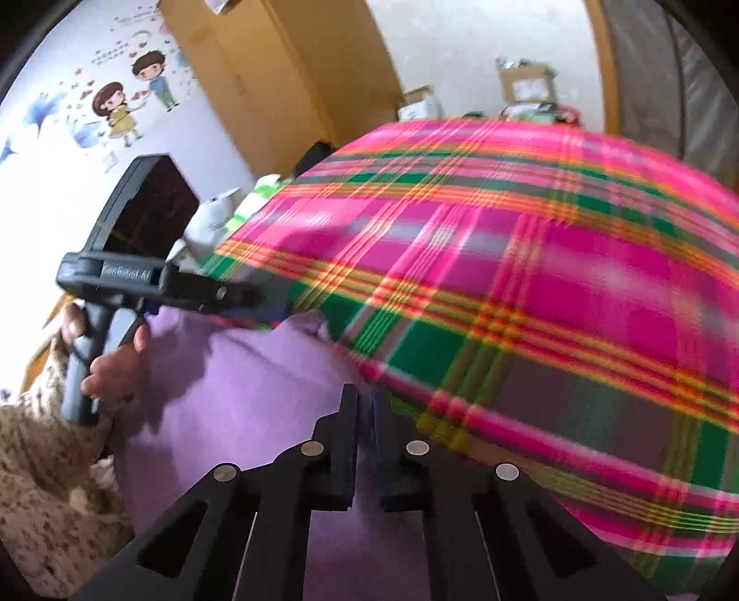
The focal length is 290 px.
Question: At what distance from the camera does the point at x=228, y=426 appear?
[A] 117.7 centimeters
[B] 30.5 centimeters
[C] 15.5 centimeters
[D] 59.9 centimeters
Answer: [C] 15.5 centimeters

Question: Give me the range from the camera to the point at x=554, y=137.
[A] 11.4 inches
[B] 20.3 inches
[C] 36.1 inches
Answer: [A] 11.4 inches

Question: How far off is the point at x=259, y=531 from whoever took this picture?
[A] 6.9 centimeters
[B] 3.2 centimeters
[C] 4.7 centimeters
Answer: [C] 4.7 centimeters

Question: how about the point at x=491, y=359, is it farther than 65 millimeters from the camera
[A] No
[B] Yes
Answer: [B] Yes

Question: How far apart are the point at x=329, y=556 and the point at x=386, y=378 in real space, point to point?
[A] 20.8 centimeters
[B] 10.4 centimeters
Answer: [B] 10.4 centimeters

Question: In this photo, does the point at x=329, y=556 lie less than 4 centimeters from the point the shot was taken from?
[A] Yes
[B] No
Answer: [B] No

